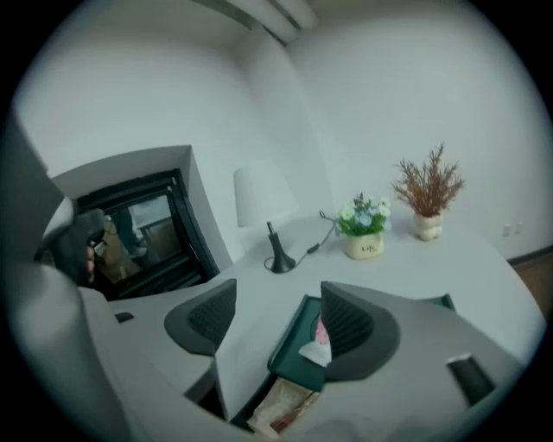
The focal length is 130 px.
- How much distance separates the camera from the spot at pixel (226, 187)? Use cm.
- 63.6 cm.
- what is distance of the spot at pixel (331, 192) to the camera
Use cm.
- 80.8 cm.
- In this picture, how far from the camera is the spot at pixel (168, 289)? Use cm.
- 83.1 cm.
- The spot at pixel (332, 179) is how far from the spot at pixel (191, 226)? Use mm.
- 962 mm.
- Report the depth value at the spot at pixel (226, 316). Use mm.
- 75 mm.
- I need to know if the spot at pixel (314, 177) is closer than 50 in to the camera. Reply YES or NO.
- YES.
